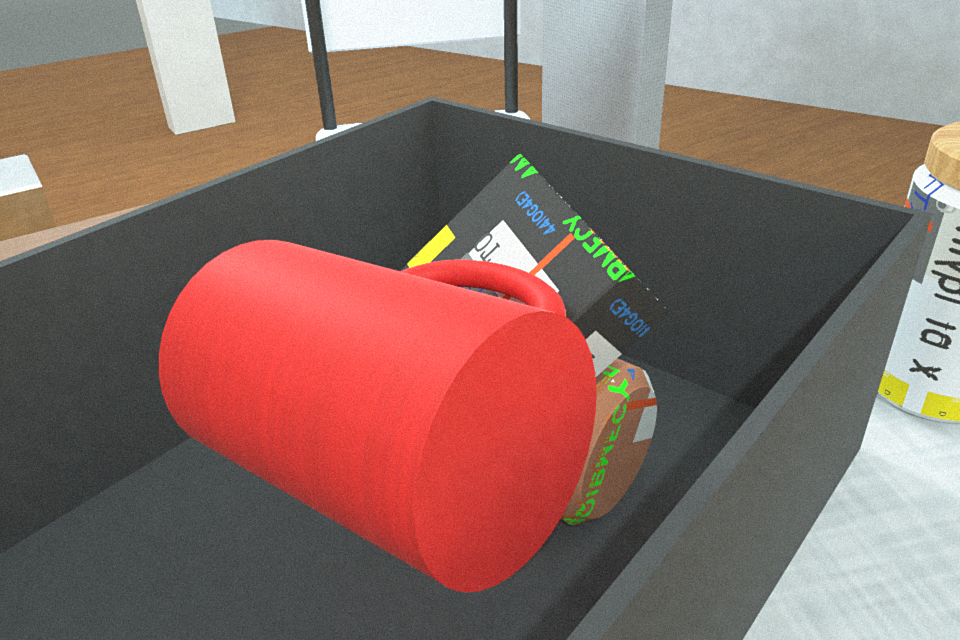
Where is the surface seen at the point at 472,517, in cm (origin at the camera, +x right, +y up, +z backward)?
(-0.2, -4.8, -19.1)

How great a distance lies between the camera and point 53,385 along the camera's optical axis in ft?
1.049

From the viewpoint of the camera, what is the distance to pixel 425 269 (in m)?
0.283

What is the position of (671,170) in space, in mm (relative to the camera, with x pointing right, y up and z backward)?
(87, 68, -359)

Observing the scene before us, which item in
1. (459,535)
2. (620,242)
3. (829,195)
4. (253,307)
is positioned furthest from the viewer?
(620,242)

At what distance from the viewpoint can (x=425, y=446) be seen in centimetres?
17.1

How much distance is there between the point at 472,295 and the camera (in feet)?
0.670

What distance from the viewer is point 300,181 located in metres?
0.384

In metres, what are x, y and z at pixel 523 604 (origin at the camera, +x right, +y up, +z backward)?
(0.016, -0.107, -0.297)

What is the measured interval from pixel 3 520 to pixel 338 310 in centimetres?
21.5

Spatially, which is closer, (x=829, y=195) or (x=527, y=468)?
(x=527, y=468)

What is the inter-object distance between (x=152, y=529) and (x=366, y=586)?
0.100m

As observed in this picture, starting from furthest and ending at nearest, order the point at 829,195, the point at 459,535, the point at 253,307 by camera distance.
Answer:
1. the point at 829,195
2. the point at 253,307
3. the point at 459,535

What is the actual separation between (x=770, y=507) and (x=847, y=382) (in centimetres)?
6.3

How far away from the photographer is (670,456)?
1.184 feet

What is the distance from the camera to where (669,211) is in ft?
1.211

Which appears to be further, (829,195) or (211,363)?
(829,195)

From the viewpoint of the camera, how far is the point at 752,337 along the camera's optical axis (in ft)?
1.215

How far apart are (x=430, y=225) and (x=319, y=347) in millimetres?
280

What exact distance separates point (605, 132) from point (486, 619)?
176.4cm

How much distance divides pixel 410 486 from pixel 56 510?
0.241 m

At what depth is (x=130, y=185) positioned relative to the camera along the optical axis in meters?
2.582
